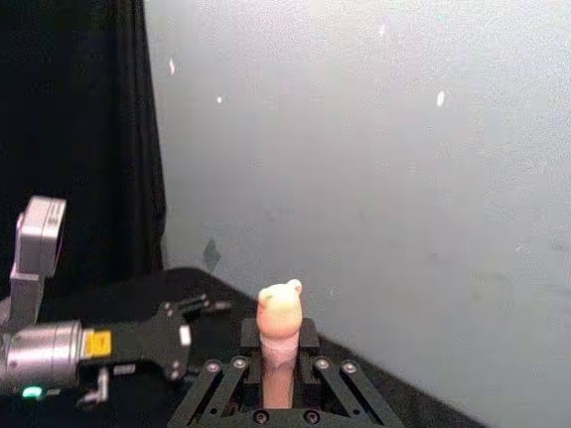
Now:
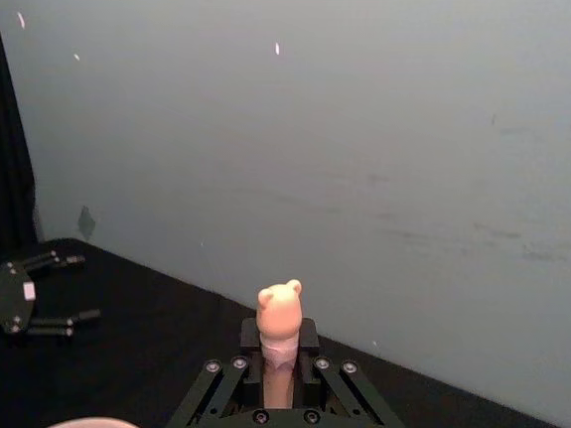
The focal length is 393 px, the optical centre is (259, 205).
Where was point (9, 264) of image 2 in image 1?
[167, 305]
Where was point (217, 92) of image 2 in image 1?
[365, 140]
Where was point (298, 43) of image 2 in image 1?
[468, 93]
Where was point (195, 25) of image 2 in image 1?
[345, 73]
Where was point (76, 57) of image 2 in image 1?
[219, 100]
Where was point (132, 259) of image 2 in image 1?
[254, 298]
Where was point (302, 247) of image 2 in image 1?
[455, 314]
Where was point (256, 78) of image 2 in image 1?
[413, 128]
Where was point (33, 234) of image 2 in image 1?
[159, 261]
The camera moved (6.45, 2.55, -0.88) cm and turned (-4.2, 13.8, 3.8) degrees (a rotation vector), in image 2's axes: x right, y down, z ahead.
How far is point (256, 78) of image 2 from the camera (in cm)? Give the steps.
Match in image 1: (413, 128)
Lens distortion: small
With the camera's turn undone = (413, 128) rotated by (4.2, -13.8, -3.8) degrees = (307, 96)
Parallax in x = 307 - 256 = 51 px
Pixels from centre = 307 - 259 = 48 px
Depth = (focal length · move right - pixels from centre · move ahead) / parallax = (393 · 6.45 - 48 · (-0.88)) / 51 = (2534.85 - (-42.24)) / 51 = 2577.09 / 51 = 50.5 cm
